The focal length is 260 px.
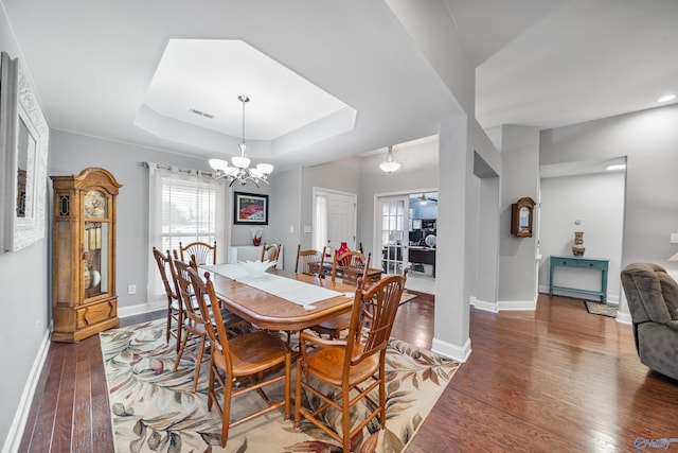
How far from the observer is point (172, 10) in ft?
4.64

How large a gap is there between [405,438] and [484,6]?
3.01 m

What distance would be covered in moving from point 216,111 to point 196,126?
63cm

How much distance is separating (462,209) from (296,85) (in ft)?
7.03

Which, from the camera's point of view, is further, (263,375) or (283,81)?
(283,81)

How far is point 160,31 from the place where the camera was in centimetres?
158

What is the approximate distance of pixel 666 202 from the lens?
11.0 feet

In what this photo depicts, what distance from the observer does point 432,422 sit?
174 cm

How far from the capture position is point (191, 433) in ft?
5.27

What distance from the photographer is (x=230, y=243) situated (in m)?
4.61

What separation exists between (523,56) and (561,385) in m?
2.95

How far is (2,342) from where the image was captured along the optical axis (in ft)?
4.62

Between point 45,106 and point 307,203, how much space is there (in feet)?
11.3

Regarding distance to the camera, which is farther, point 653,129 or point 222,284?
point 653,129

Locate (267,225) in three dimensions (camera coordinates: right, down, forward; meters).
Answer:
(-1.46, -0.02, 5.29)

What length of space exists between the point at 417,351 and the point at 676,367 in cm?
206

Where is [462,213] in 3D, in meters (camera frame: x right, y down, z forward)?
(1.18, -0.12, 2.47)

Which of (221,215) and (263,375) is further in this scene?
(221,215)

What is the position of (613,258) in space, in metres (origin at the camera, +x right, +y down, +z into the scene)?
(4.87, 0.56, 4.57)

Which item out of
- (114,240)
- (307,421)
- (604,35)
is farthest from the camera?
(114,240)

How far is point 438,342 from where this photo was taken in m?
2.68

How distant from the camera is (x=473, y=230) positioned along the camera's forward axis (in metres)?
2.75

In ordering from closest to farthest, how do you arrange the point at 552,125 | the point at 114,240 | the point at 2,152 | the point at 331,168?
the point at 2,152, the point at 114,240, the point at 552,125, the point at 331,168
